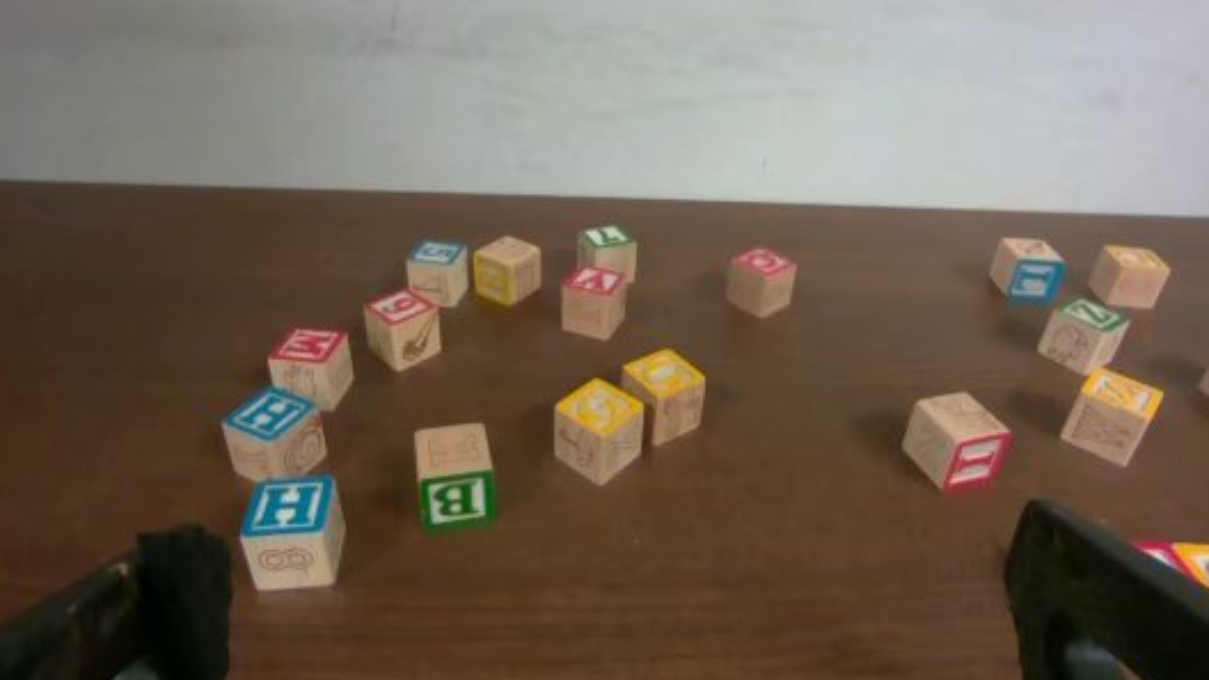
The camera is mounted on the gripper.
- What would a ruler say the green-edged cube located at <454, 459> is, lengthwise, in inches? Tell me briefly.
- Somewhere around 1.7in.
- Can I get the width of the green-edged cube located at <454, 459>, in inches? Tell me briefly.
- 1.1in, roughly.
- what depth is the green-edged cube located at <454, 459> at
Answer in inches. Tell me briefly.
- 12.1in or so.
